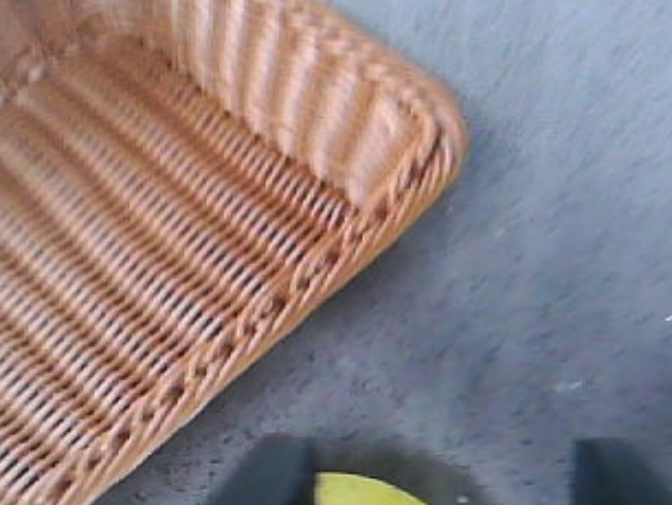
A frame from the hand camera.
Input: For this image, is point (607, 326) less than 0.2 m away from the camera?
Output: no
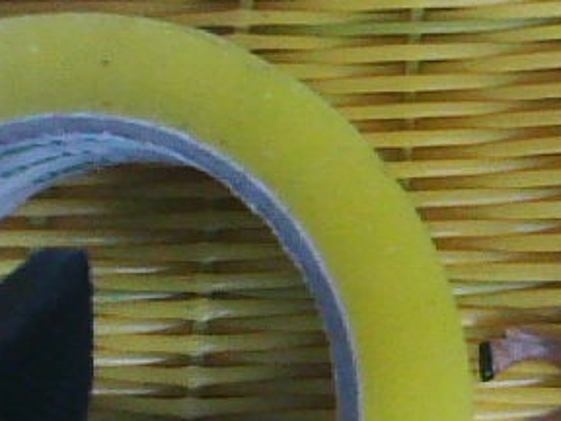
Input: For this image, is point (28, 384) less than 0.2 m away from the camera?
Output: yes
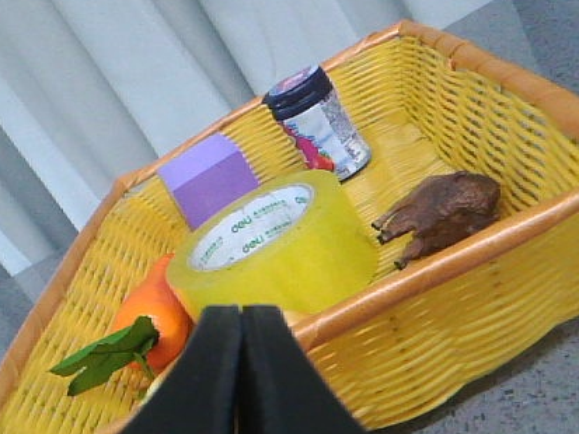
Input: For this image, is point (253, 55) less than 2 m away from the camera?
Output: yes
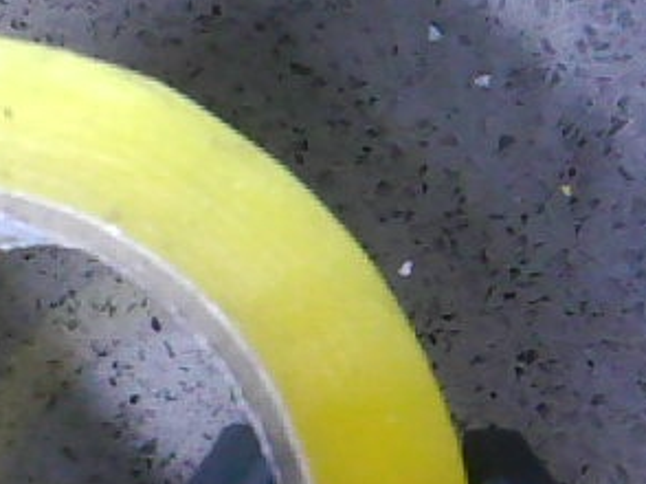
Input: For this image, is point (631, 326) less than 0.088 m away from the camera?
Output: no
